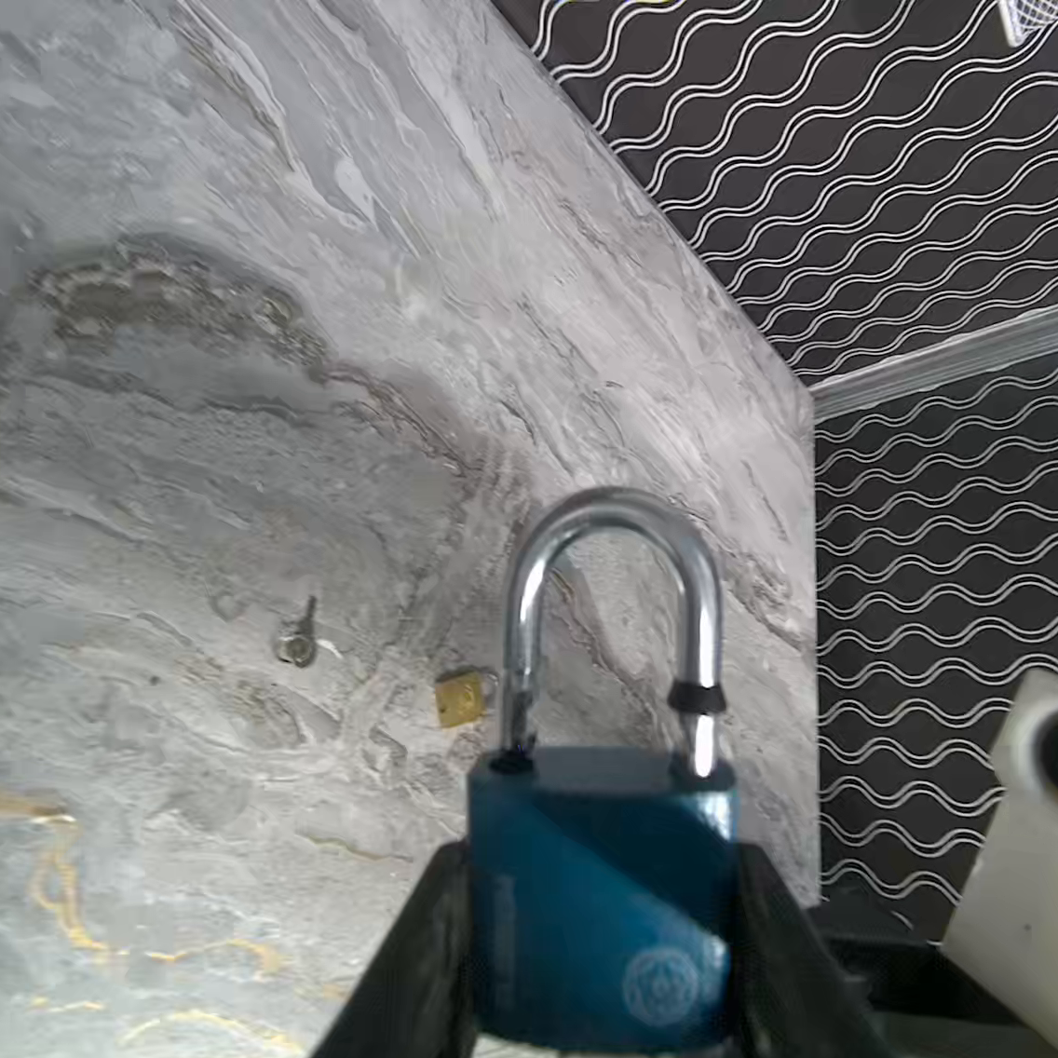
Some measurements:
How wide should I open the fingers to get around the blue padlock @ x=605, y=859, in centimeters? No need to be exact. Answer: approx. 4 centimeters
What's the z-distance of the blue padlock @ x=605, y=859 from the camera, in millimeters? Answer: approx. 81 millimeters
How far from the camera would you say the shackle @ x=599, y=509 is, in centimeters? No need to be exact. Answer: approx. 9 centimeters
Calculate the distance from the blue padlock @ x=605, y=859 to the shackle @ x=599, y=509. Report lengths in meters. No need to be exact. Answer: approx. 0.04 meters
